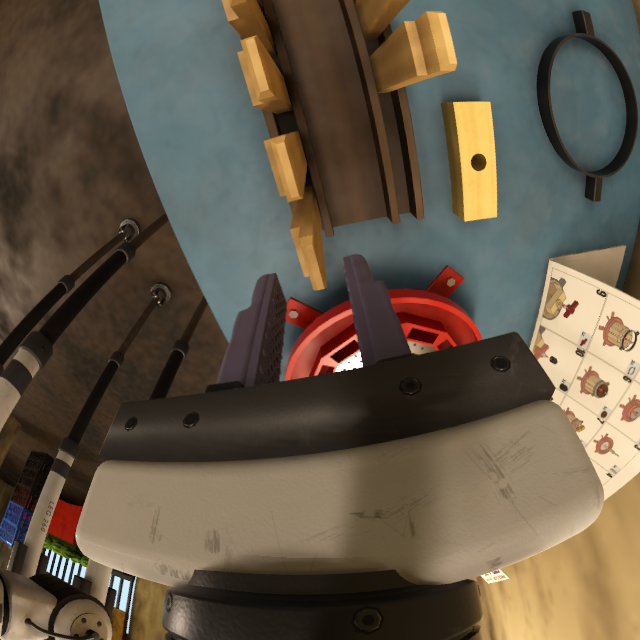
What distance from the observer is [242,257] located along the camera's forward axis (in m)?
0.324

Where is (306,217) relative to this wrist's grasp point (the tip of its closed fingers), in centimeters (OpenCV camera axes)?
(-0.5, -4.6, 3.5)

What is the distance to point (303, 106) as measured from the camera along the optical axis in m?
0.227

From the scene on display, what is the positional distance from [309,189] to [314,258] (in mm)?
128

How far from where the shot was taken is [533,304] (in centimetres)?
37.0

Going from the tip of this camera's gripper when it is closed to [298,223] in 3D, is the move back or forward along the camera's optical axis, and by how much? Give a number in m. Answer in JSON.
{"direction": "forward", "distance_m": 0.029}

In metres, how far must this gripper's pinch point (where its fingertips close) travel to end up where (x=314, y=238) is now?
0.028

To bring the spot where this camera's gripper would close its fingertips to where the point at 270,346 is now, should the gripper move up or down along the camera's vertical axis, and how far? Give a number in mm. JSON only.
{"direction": "down", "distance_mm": 29}

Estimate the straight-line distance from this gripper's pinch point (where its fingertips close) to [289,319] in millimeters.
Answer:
222

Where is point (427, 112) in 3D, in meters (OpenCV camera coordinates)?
(0.104, -0.200, 0.232)

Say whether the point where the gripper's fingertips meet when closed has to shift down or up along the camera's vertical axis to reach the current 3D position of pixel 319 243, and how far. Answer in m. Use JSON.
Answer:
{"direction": "up", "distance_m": 0.030}

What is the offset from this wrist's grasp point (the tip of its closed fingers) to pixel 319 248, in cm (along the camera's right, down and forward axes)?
(0.3, -2.5, 3.3)

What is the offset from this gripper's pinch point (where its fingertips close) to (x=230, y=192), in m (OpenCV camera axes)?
(-0.087, -0.109, 0.128)

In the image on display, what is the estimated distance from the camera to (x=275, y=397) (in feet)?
0.215

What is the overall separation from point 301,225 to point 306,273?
0.105 ft

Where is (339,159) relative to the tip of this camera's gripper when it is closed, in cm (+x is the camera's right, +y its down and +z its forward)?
(2.2, -13.2, 10.8)

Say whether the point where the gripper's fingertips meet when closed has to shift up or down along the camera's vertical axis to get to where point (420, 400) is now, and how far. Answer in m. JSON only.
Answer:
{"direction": "down", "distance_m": 0.035}

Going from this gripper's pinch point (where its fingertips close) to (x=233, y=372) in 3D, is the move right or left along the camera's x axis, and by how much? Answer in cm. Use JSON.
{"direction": "left", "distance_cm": 2.5}

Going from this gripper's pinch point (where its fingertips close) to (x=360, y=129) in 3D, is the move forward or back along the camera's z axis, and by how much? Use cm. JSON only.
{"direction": "forward", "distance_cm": 9.0}

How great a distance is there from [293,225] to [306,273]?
0.106 ft
